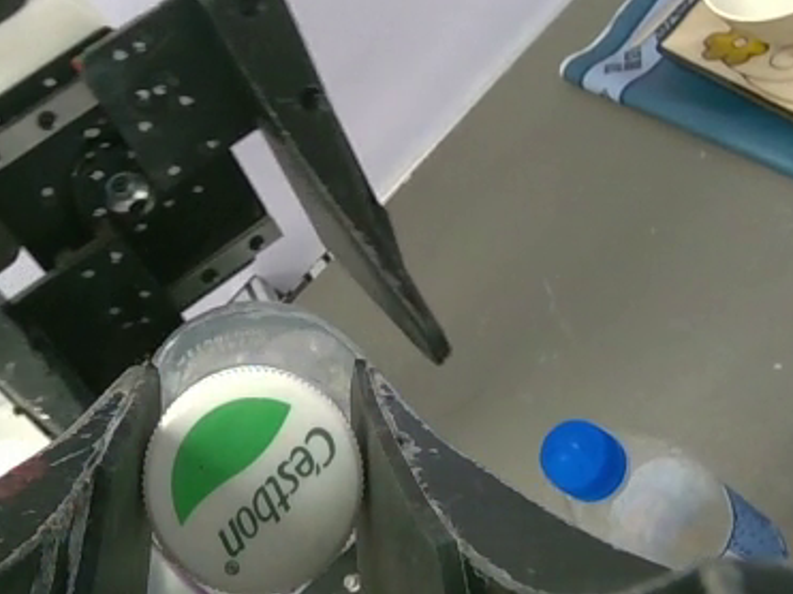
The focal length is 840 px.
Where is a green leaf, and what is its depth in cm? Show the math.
Position in the image: (231, 436)
Edges: (171, 489), (272, 400)
Size in the image = √((272 − 171)² + (489 − 400)²) = 135 px
Real size ≈ 2.0 cm
Depth = focal length × real size / size in the image = 840 × 2.0 / 135 = 12.4 cm
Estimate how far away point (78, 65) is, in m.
0.238
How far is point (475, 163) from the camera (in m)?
0.800
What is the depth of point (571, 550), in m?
0.073
